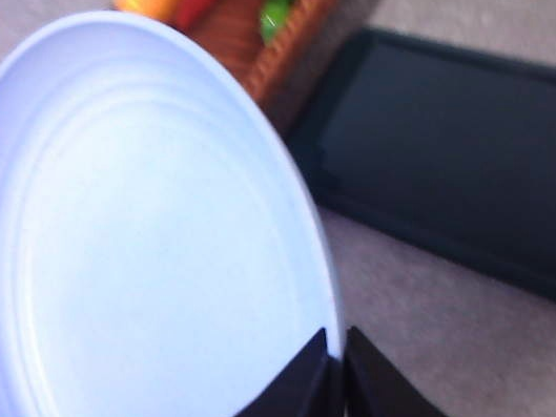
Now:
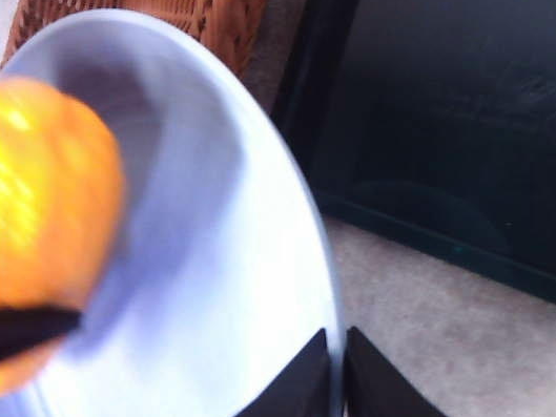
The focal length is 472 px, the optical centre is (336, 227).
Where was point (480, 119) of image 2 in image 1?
[431, 157]
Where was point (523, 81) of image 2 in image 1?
[458, 140]
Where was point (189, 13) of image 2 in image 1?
[236, 61]
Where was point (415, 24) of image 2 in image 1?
[396, 99]
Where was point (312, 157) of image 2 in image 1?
[314, 167]
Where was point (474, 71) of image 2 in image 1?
[430, 131]
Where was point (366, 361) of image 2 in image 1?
on the gripper
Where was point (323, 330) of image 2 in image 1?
on the gripper
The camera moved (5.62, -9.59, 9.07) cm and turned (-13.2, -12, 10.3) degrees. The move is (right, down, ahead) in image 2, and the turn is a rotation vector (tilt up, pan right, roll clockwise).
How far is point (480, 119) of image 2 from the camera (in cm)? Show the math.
Same point in image 1: (431, 157)
Lens distortion: small
Corrected for the turn = (431, 157) rotated by (13.2, 12, -10.3) degrees = (524, 2)
Shift in y = 2 - 119 = -117 px
Pixels from centre = 2 - 227 = -225 px
Depth = (focal length * move down - pixels from centre * move ahead) / shift = (472 * (-9.59) - (-225) * 9.07) / (-117) = (-4526.48 - (-2040.75)) / (-117) = -2485.73 / (-117) = 21.2 cm
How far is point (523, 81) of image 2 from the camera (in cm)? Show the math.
Same point in image 1: (458, 140)
Lens distortion: small
Corrected for the turn = (458, 140) rotated by (13.2, 12, -10.3) degrees = (555, -27)
Shift in y = -27 - 81 = -108 px
Pixels from centre = -27 - 227 = -254 px
Depth = (focal length * move down - pixels from centre * move ahead) / shift = (472 * (-9.59) - (-254) * 9.07) / (-108) = (-4526.48 - (-2303.78)) / (-108) = -2222.7 / (-108) = 20.6 cm
